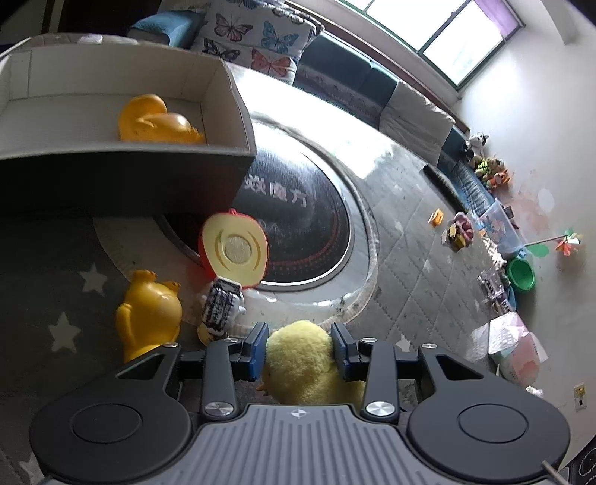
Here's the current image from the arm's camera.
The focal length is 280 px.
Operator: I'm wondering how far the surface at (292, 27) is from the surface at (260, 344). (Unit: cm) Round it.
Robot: Just about 163 cm.
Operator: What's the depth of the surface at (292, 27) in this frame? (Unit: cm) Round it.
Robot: It's roughly 110 cm from the lens.
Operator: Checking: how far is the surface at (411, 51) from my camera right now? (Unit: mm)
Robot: Roughly 1858 mm.
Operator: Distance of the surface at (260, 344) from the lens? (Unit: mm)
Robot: It's about 119 mm away.
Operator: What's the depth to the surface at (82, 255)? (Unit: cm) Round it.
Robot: Looks like 15 cm.
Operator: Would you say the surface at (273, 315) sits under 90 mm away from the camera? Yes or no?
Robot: No.
